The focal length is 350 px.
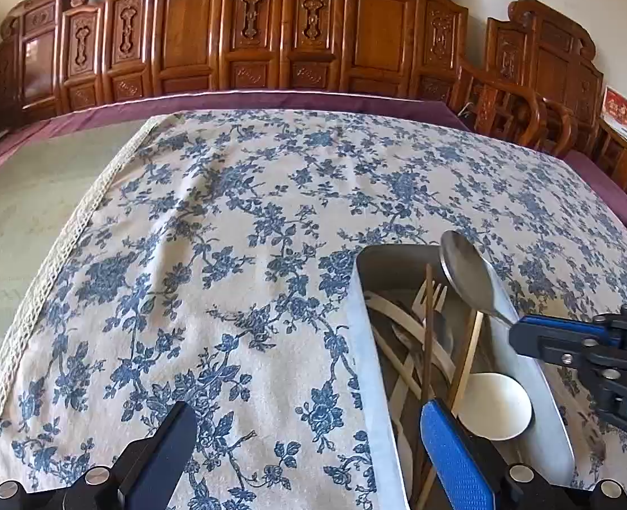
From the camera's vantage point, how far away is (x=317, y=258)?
331 mm

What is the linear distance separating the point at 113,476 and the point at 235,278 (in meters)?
0.245

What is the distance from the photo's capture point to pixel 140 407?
0.204 m

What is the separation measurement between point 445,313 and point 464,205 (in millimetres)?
213

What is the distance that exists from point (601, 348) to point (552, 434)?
0.340ft

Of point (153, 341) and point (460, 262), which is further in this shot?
point (153, 341)

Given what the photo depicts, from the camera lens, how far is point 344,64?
1161 mm

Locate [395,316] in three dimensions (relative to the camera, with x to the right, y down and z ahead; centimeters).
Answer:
(6.3, 4.6, 25.7)

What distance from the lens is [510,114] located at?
869mm

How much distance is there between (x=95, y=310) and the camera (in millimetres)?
263

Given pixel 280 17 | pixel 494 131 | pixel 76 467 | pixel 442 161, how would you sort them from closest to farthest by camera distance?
pixel 76 467 < pixel 442 161 < pixel 494 131 < pixel 280 17

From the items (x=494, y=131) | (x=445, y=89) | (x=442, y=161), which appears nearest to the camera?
(x=442, y=161)

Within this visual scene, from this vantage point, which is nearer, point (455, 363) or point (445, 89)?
point (455, 363)

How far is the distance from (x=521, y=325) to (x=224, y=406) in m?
0.192

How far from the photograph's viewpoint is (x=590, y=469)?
178 mm

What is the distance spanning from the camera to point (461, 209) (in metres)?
0.431

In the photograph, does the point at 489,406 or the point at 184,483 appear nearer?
the point at 184,483

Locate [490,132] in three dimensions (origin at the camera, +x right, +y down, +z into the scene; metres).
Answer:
(0.567, -0.422, 0.981)

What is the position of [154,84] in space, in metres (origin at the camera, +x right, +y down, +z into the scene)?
(-0.601, -0.690, 1.136)

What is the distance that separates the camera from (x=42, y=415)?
18.3cm

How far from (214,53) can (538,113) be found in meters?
1.079

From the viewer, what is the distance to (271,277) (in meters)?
0.306

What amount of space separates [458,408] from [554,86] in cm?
164.3
